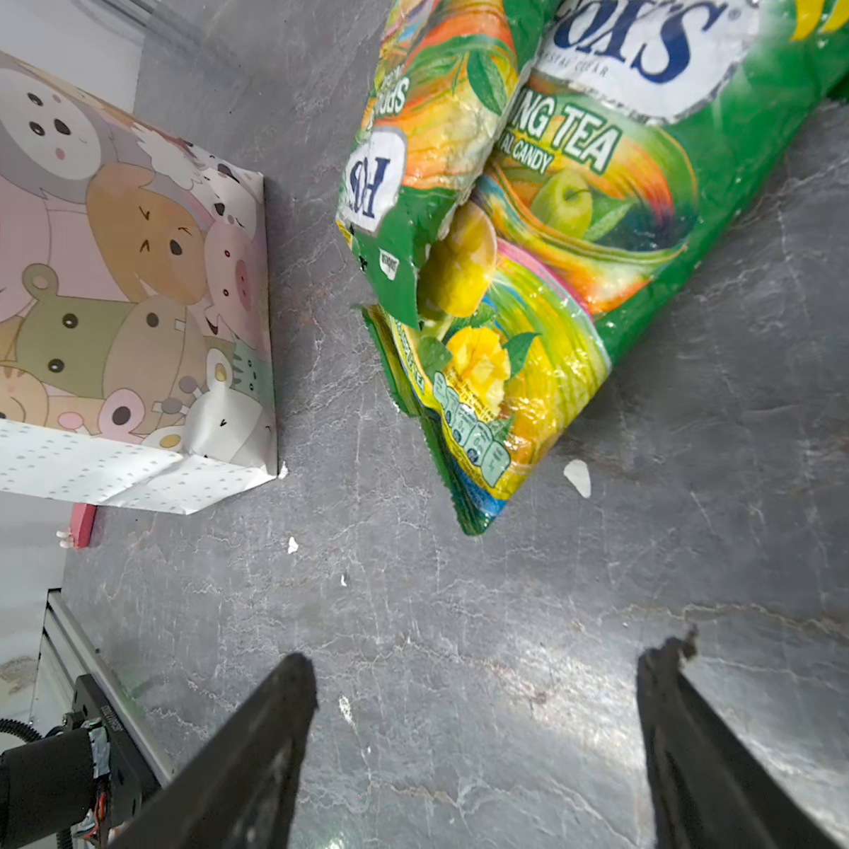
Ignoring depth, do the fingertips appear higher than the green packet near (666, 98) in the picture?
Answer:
nope
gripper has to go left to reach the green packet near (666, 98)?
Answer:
nope
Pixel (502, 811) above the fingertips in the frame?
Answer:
nope
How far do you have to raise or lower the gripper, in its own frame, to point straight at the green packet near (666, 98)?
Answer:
up 9.8 centimeters
